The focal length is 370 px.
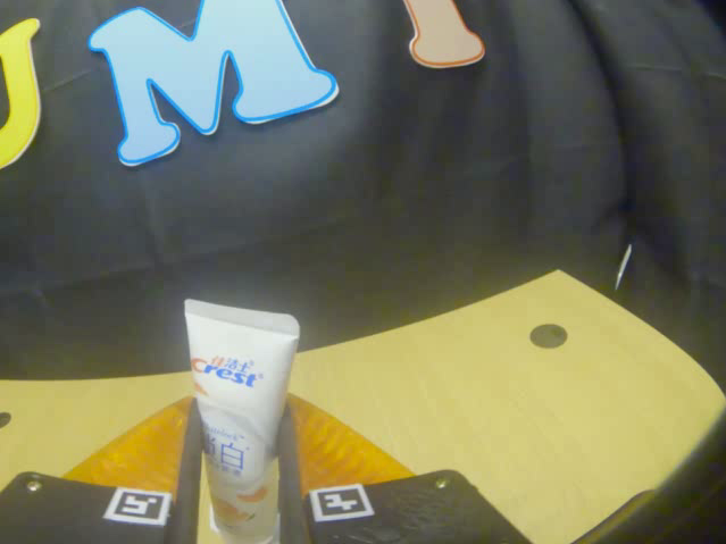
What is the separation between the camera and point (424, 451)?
1.062ft

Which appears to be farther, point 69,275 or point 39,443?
point 69,275

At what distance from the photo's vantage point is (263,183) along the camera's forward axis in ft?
1.604

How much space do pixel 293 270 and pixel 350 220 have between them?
122mm

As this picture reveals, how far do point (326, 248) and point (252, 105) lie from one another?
0.857 ft

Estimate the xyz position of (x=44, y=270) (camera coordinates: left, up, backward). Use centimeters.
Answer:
(55.6, -1.4, -46.7)

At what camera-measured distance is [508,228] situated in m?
0.595

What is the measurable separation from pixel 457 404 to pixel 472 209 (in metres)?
0.339

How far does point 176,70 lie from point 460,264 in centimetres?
56.3

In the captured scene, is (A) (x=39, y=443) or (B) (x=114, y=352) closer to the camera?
(A) (x=39, y=443)

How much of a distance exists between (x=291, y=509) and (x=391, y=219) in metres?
0.500

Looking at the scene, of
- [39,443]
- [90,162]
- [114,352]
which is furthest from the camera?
[114,352]

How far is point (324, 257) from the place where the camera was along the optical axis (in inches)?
21.62

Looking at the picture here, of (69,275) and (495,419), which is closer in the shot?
(495,419)

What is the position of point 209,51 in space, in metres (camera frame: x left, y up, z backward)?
(0.194, 0.361, -0.399)

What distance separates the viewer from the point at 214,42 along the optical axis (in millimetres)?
394

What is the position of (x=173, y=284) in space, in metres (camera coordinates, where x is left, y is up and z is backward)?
(0.299, -0.028, -0.524)

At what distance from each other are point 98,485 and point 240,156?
19.41 inches

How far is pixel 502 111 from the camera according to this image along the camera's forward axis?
514mm

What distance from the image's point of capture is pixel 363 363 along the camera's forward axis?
0.470 metres

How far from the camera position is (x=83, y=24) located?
331mm

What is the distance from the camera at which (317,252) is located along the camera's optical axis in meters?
0.544

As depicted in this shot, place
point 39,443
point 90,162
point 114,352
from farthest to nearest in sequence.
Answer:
point 114,352
point 90,162
point 39,443
